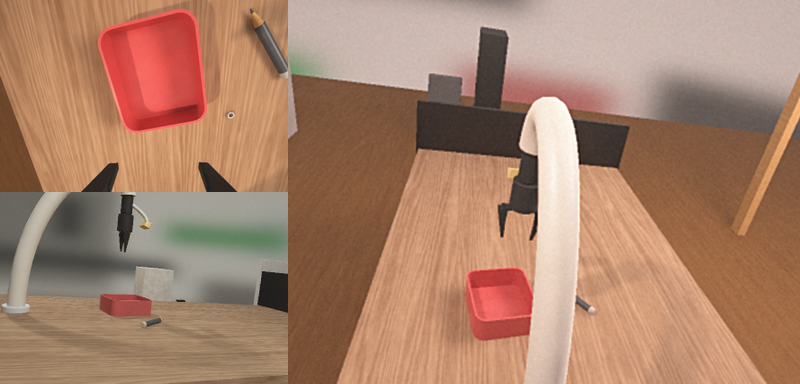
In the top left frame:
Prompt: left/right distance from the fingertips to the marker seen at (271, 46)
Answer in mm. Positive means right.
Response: 193

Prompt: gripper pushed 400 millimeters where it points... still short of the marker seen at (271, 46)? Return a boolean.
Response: False

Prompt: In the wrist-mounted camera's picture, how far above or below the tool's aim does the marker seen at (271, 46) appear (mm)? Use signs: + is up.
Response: 82

